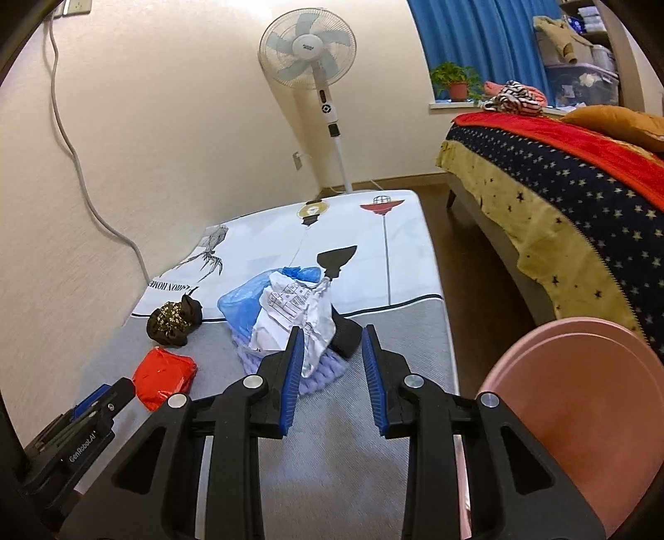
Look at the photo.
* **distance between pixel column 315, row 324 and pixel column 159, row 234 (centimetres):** 43
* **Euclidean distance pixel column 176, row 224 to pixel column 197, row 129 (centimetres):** 28
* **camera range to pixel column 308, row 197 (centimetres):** 131
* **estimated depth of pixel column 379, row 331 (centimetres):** 22
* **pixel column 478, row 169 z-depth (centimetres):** 60
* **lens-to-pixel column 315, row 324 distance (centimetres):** 18
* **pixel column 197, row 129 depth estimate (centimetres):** 53
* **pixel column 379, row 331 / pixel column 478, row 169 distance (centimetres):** 64
